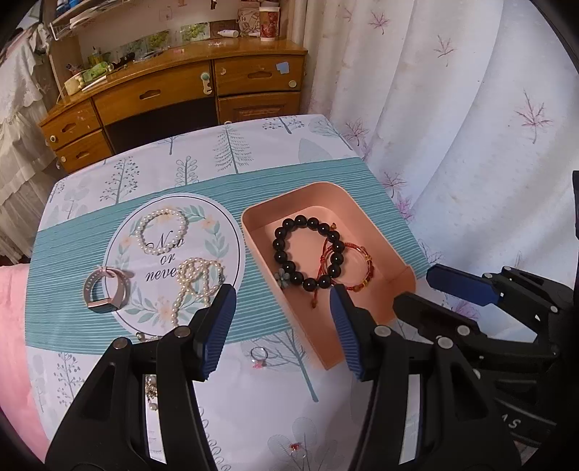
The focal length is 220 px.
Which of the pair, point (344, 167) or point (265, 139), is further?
point (265, 139)

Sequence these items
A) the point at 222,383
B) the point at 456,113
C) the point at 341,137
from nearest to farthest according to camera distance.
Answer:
the point at 222,383
the point at 456,113
the point at 341,137

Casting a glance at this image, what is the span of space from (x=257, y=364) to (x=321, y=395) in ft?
0.24

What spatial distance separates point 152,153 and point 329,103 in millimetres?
591

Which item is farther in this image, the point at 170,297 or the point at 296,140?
the point at 296,140

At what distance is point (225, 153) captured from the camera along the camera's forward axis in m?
0.35

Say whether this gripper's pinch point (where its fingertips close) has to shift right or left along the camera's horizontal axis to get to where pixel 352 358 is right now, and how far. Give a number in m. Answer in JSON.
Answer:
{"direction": "right", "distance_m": 0.027}

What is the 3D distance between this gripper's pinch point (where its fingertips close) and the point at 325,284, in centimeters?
10.6

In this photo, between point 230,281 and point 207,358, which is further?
point 230,281

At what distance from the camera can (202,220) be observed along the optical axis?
27.8 cm

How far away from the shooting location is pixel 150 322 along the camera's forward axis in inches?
7.89

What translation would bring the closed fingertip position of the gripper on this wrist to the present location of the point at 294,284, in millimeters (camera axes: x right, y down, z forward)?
(11, 25, 101)

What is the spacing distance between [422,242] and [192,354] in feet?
1.47

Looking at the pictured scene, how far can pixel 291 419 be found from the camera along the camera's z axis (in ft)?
0.52

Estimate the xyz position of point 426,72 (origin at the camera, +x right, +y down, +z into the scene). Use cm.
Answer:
(26.2, -28.6, 26.9)

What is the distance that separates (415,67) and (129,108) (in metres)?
0.91

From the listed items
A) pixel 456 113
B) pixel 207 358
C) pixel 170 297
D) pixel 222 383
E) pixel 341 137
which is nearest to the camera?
pixel 207 358

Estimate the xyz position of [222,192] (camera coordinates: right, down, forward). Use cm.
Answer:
(-8.7, -5.1, 30.6)

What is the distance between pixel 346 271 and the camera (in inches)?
9.83

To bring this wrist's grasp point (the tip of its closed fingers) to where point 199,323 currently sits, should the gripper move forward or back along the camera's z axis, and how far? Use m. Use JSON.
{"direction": "back", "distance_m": 0.048}

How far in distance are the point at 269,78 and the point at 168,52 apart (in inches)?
20.19

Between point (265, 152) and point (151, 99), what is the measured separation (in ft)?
2.08

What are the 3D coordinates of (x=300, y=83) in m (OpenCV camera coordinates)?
(0.066, -0.571, 0.746)

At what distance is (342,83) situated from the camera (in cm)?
50.1

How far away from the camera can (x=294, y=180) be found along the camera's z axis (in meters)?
0.33

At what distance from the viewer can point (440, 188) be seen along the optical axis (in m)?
0.31

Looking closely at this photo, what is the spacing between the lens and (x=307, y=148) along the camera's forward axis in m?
0.37
